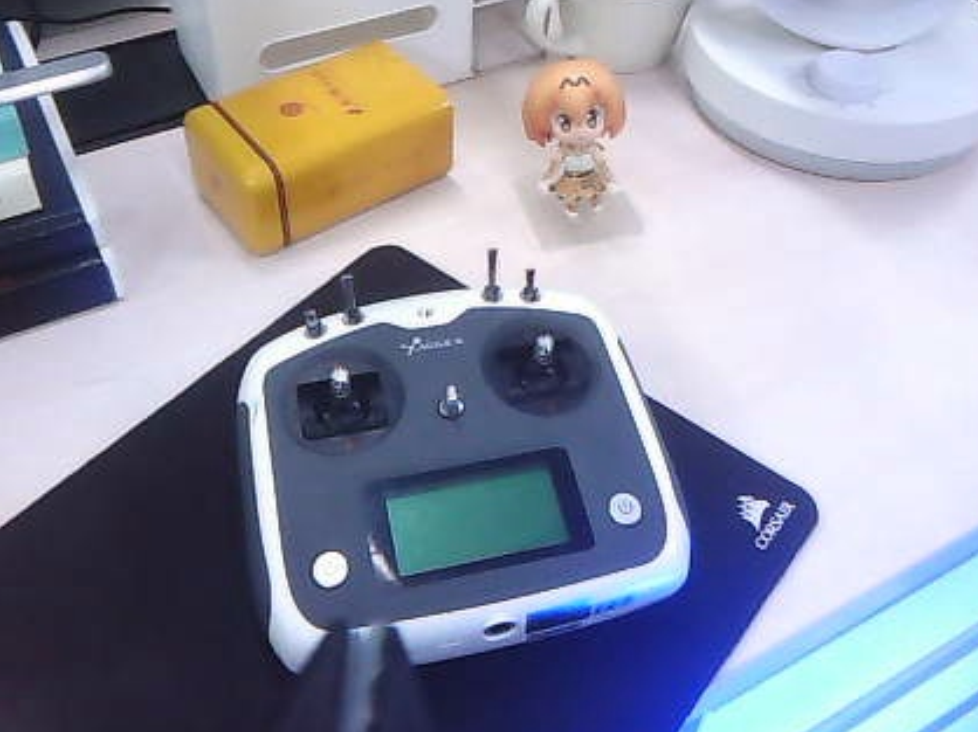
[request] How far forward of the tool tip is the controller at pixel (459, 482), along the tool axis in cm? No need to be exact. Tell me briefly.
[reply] 26 centimetres or so.
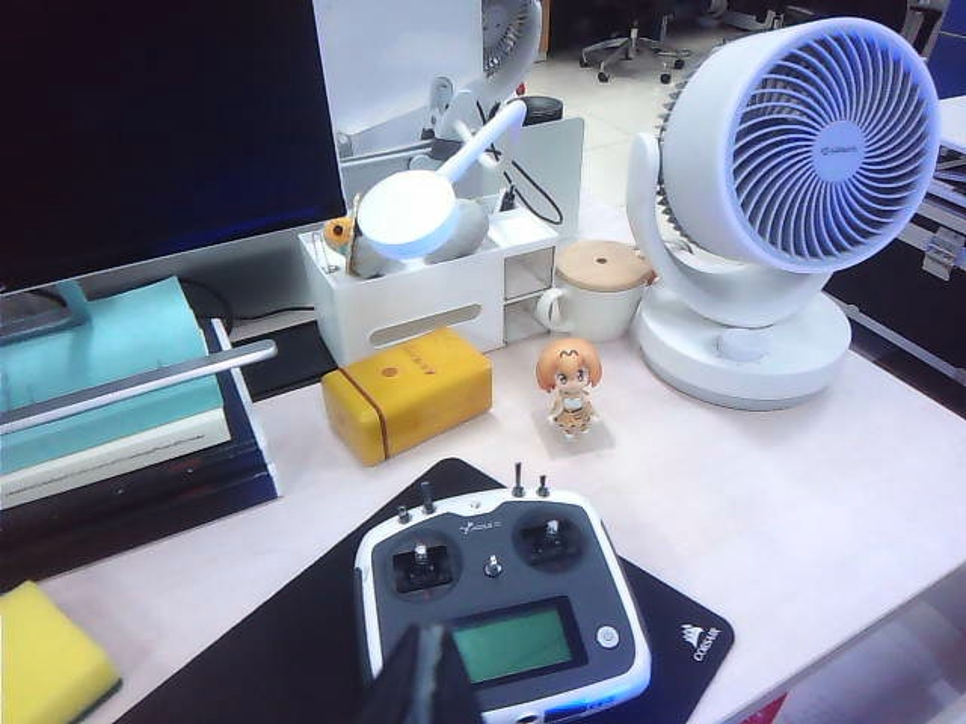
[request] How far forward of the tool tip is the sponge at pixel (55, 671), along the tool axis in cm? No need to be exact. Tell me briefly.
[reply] 21 centimetres or so.
